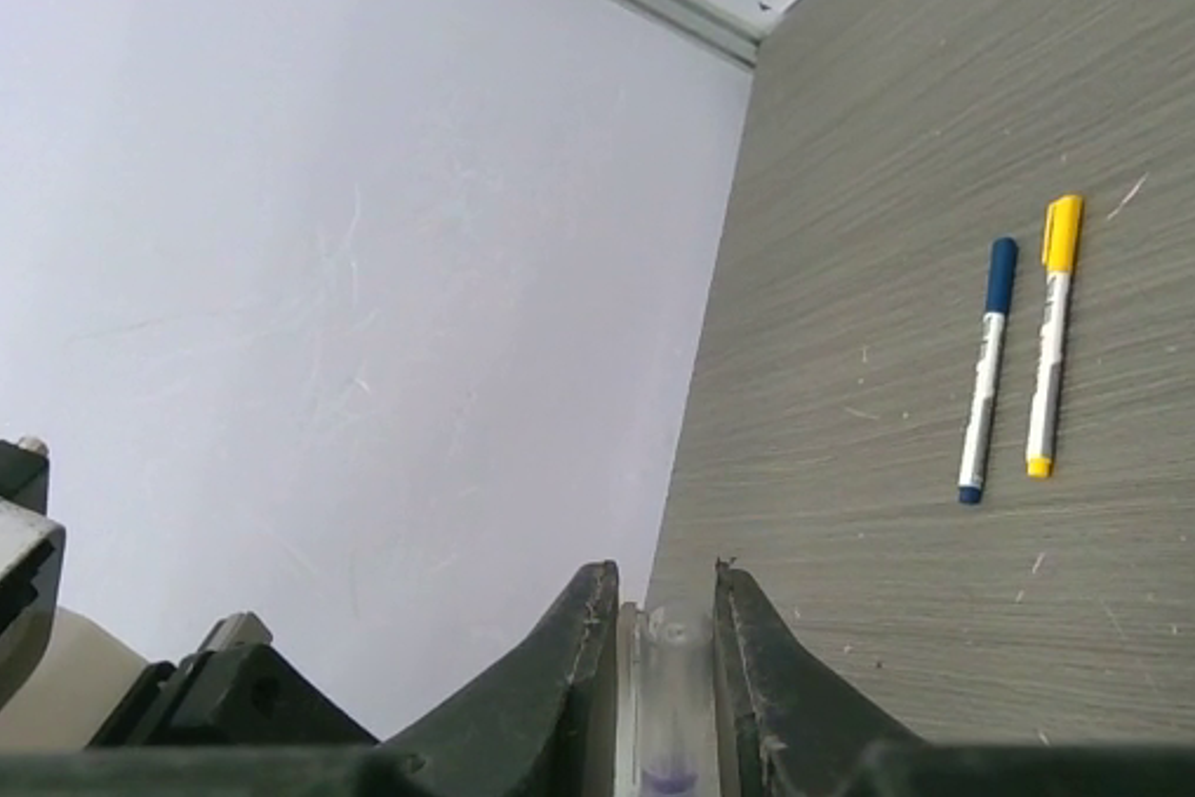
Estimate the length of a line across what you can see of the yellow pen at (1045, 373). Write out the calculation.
Actual size ≈ 13.6 cm
Endpoints: (1034, 476), (1066, 196)
Size in the image = √((1066 - 1034)² + (476 - 196)²) = 282 px
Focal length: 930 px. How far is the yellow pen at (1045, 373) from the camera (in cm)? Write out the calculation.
Distance from the camera = focal length × actual size / size in the image = 930 × 13.6 / 282 = 44.9 cm
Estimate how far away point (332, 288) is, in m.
0.72
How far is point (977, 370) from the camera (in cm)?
46.9
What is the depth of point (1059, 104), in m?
0.47
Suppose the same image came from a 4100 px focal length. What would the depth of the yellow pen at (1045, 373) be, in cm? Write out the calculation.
Distance from the camera = focal length × actual size / size in the image = 4100 × 13.6 / 282 = 197.7 cm
